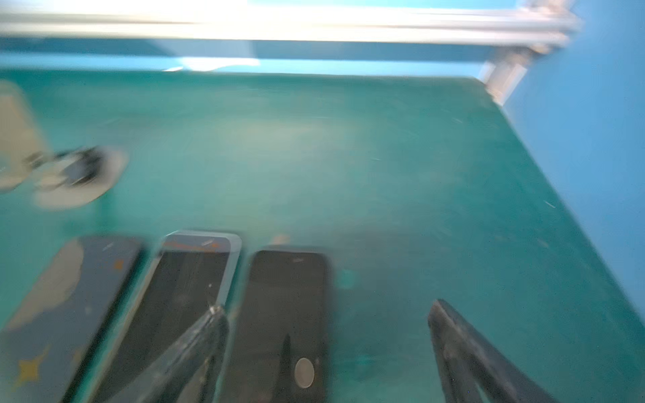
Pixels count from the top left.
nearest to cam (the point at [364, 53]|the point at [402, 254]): the point at [402, 254]
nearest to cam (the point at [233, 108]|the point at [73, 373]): the point at [73, 373]
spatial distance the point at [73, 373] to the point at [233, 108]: 11.3 inches
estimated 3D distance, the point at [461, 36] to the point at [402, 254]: 11.4 inches
